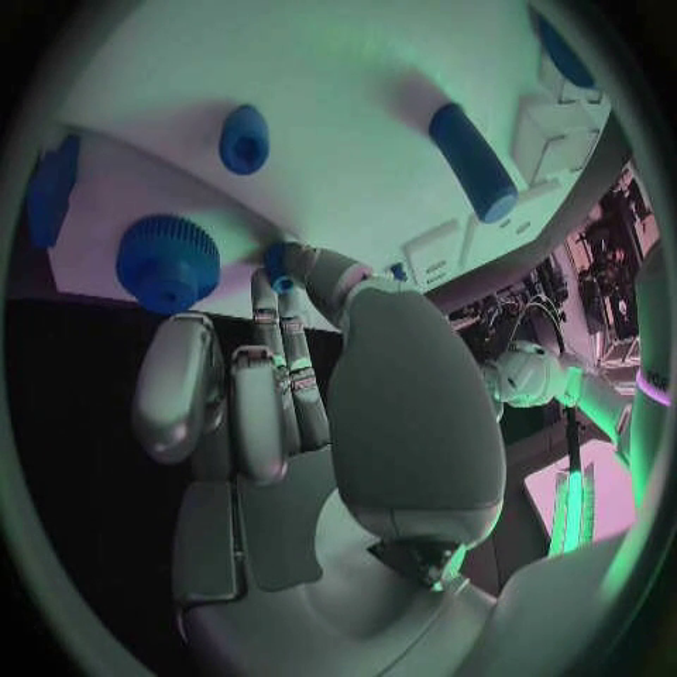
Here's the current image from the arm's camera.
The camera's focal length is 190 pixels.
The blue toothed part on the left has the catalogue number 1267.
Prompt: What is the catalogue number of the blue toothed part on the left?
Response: Its catalogue number is 1267.

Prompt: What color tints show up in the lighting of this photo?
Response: Green and pink tints

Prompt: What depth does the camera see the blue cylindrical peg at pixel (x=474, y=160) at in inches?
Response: 1.7

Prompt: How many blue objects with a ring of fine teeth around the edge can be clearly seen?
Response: Just one

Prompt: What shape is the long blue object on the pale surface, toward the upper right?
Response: It is a long cylinder with a rounded end.

